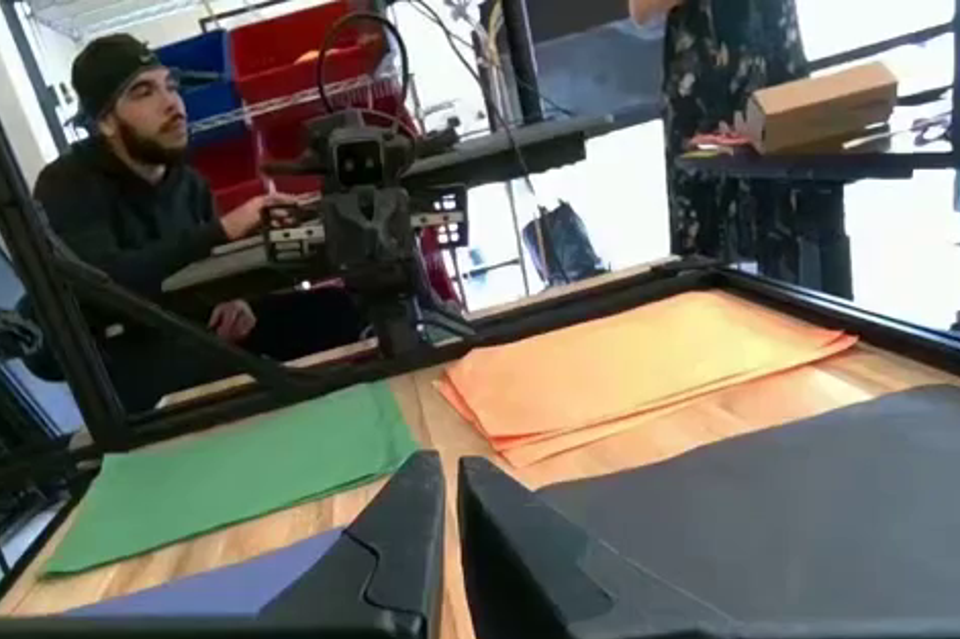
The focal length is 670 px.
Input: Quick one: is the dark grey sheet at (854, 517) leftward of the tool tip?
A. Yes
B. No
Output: B.
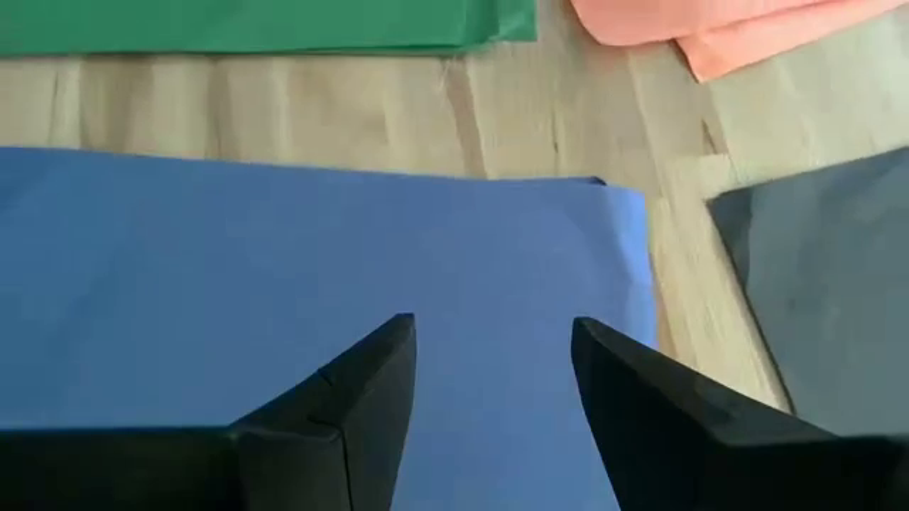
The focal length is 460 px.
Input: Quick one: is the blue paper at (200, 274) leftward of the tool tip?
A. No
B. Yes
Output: B.
